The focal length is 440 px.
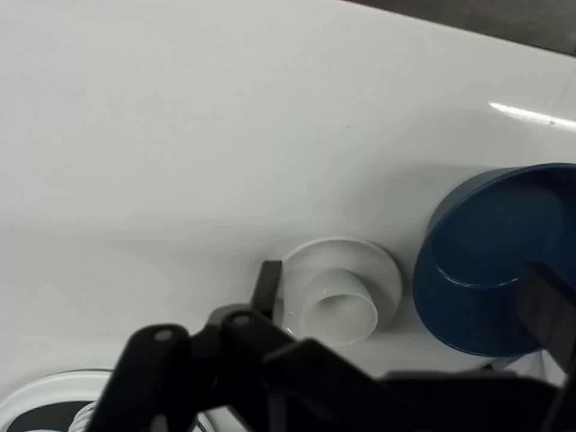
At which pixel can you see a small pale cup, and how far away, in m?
(308, 293), 0.366 m

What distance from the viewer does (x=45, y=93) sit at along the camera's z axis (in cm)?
33.0

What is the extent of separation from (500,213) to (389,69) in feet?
0.528

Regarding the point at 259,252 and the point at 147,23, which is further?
the point at 259,252

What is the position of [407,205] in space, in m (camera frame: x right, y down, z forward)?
(0.102, -0.009, 0.369)

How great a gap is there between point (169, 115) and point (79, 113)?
0.213ft

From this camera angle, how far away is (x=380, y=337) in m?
0.438

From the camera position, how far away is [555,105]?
12.87 inches

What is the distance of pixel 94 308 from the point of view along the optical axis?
1.389ft

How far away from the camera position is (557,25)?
97.0 cm

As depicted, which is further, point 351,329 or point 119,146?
point 351,329

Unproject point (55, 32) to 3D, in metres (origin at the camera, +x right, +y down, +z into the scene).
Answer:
(-0.156, -0.124, 0.311)

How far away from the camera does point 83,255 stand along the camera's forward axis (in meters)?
0.395

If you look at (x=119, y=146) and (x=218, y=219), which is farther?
(x=218, y=219)

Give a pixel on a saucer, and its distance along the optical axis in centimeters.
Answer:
(377, 264), 38.4 centimeters

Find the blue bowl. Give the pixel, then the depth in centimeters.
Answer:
(490, 221), 37.4 centimeters

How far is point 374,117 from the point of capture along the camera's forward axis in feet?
1.096

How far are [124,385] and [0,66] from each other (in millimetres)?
315

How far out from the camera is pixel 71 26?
0.309m

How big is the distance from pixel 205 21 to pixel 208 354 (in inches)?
10.18
